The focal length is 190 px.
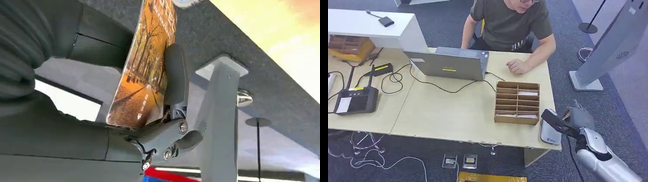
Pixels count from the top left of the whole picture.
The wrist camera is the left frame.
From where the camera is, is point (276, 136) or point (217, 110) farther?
point (276, 136)

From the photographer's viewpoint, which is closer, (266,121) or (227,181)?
(227,181)

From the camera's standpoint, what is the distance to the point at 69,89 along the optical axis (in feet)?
8.46

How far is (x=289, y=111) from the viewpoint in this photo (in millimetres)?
1814

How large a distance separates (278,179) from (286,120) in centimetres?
307.1

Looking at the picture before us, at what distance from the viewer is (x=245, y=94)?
1681mm

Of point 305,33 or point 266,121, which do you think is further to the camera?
point 266,121

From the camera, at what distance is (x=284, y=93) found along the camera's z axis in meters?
1.57

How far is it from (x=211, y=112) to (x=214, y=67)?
38.5 centimetres

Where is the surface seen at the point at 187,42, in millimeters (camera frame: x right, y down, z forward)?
(188, -334, 1279)

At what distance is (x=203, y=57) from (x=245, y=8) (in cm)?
122.9

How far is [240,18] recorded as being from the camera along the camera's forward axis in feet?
0.65

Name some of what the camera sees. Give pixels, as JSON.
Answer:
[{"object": "card", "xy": [146, 66]}]

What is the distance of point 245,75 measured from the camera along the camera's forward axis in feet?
4.80

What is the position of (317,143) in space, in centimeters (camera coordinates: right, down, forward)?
(211.0, 70.4, 243.7)

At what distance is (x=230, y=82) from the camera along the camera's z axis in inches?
54.05

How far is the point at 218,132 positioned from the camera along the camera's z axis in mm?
1178

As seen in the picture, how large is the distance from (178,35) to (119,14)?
0.40m
